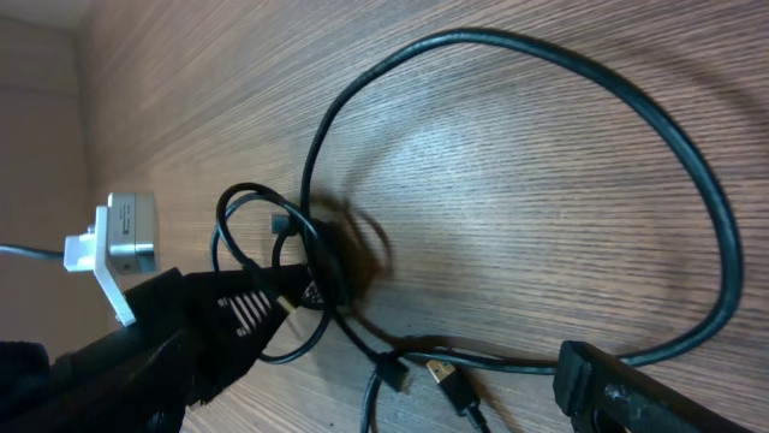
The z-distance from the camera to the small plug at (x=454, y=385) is 0.205 metres.
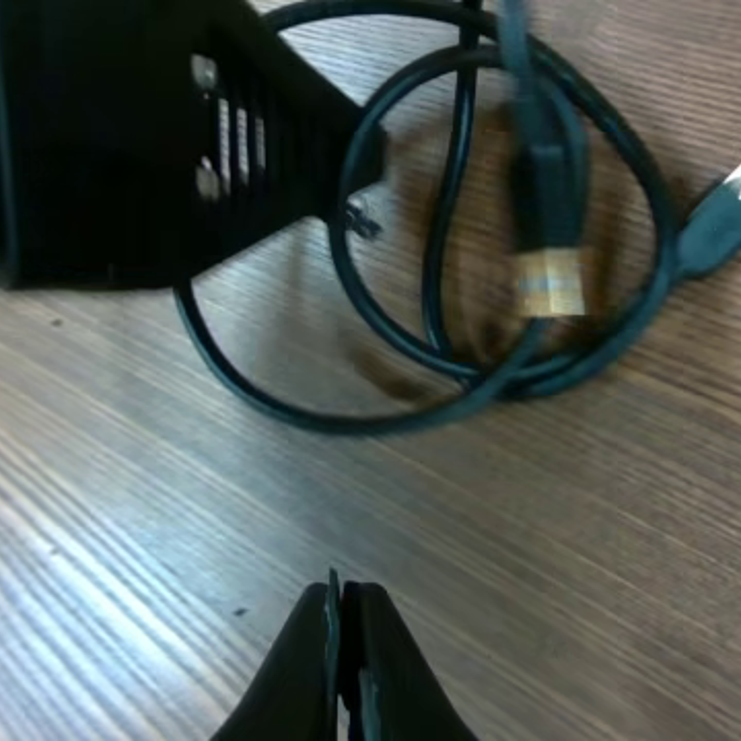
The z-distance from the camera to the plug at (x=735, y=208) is 0.158 metres.
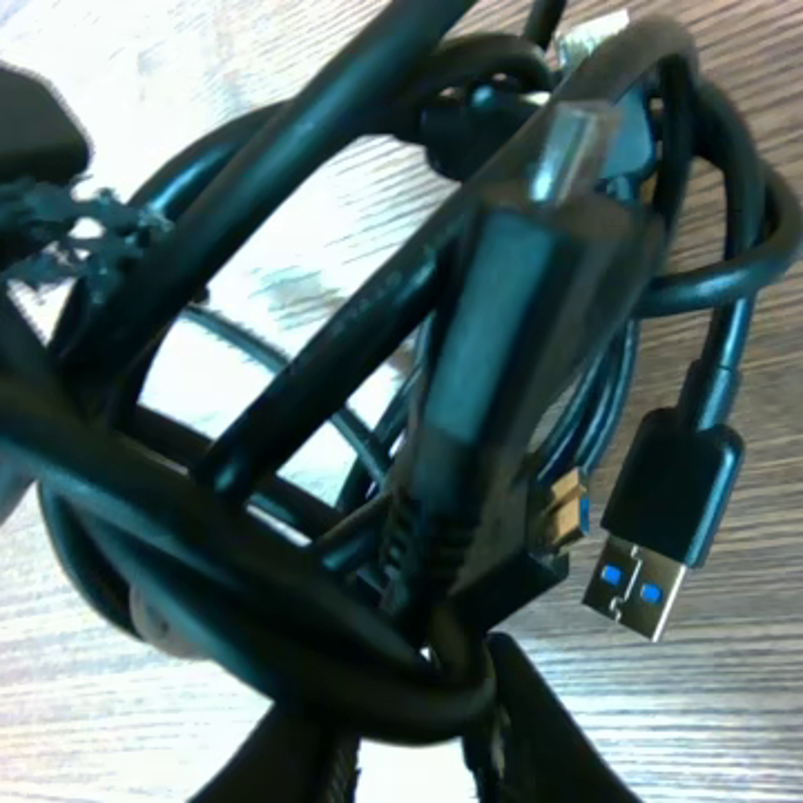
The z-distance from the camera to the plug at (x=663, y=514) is 0.116 metres.
